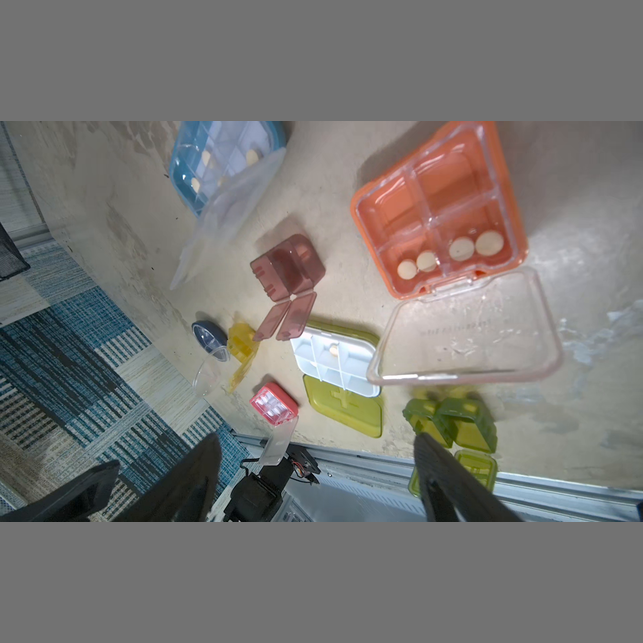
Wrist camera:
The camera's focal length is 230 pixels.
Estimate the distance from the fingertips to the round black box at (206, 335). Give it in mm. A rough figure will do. approx. 308 mm
